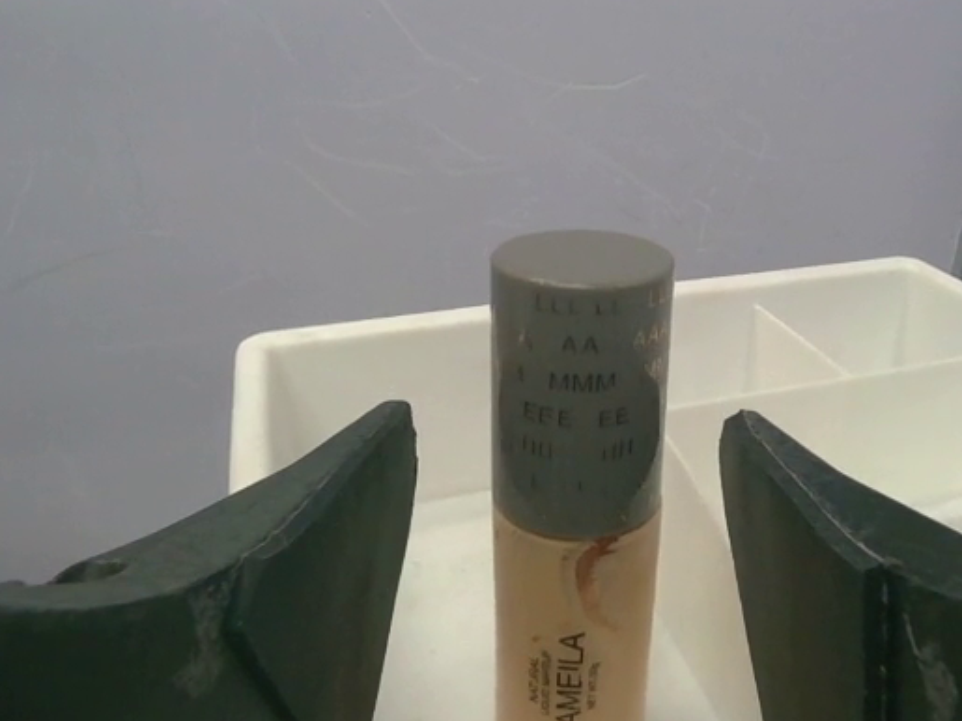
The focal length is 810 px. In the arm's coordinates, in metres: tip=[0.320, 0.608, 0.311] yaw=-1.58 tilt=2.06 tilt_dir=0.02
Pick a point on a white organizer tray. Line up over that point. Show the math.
White organizer tray: pixel (901, 370)
Spot straight below the gripper: (564, 427)
Offset right in the image ≈ 0.097 m
Offset up in the image ≈ 0.080 m
Image right, in the arm's axes = (cos(yaw), sin(yaw)) = (cos(-1.58), sin(-1.58)) = (-0.009, -1.000)
Image up, in the arm's axes = (-sin(yaw), cos(yaw)) = (1.000, -0.009)
Move = offset right · image right + offset up · image up = 0.097 · (-0.009, -1.000) + 0.080 · (1.000, -0.009) = (0.079, -0.098) m
New position = tip + move = (0.320, 0.608) + (0.079, -0.098) = (0.399, 0.510) m
Distance to move = √(0.079² + (-0.098)²) = 0.126 m
Lined up before moving (within 0.02 m)? 0.126 ≥ 0.02, so no
